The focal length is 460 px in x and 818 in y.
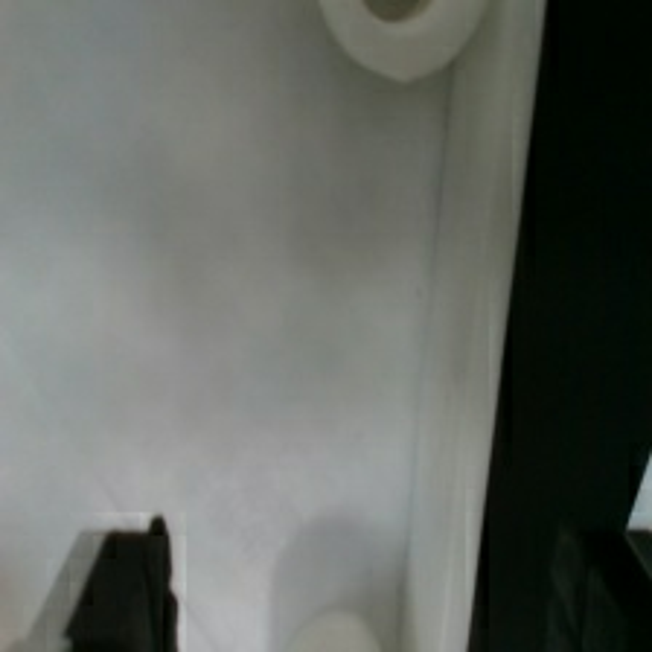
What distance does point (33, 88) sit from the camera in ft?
0.31

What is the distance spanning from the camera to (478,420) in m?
0.12

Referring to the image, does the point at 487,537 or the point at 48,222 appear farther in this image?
the point at 487,537

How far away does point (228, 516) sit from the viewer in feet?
0.39

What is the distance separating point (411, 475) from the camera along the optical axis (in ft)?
0.40

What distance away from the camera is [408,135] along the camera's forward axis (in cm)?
10.6

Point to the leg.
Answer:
(333, 635)

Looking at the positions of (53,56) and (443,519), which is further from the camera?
(443,519)

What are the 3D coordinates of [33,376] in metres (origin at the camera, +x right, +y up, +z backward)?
(-0.067, -0.007, -0.104)

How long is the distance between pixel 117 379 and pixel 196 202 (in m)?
0.03

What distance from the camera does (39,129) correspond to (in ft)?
0.32

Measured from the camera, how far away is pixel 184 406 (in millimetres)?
111

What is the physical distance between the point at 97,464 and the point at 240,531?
35mm

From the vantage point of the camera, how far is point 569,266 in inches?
4.57

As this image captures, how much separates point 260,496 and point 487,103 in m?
0.08

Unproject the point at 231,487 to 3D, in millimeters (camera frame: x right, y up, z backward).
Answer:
(-25, -24, -116)
